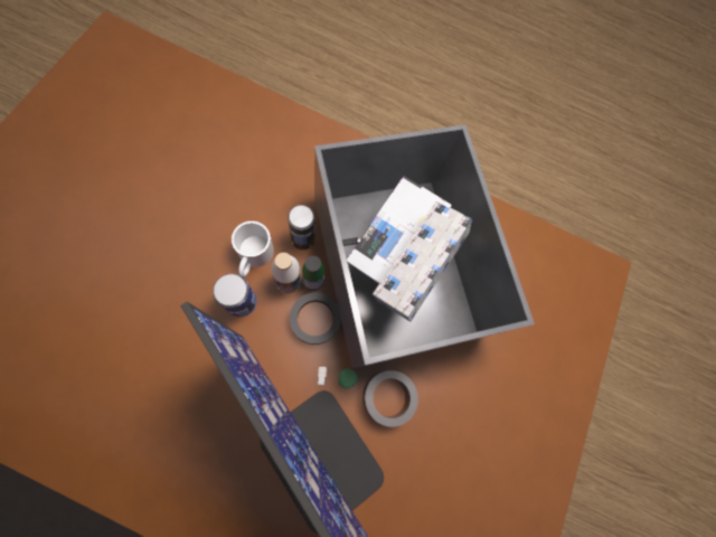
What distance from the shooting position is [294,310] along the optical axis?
83.2cm

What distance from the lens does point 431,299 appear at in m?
0.893

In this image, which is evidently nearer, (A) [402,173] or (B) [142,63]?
(A) [402,173]

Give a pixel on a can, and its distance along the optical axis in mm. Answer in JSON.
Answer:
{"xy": [234, 294], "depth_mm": 730}

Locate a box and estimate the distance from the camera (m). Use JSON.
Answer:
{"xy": [423, 261], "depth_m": 0.680}

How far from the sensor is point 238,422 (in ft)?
2.571

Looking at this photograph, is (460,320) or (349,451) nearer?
(349,451)

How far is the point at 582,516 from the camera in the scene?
1.392 m

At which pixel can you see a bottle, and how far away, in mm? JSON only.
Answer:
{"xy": [286, 273], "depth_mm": 741}

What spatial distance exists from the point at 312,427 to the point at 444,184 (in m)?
0.597

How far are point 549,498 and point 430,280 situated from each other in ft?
1.785

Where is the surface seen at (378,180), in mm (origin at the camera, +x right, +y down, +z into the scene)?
(47, -200, 898)

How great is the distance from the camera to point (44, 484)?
72.0 centimetres

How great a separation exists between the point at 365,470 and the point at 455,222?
511 millimetres

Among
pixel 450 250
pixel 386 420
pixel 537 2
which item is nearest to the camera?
pixel 450 250

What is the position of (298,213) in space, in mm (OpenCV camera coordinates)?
(-118, -109, 775)

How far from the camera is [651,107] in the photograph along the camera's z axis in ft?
6.370

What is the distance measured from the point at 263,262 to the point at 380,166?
32.6 centimetres

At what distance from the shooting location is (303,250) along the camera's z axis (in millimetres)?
891

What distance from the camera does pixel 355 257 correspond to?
2.515 feet
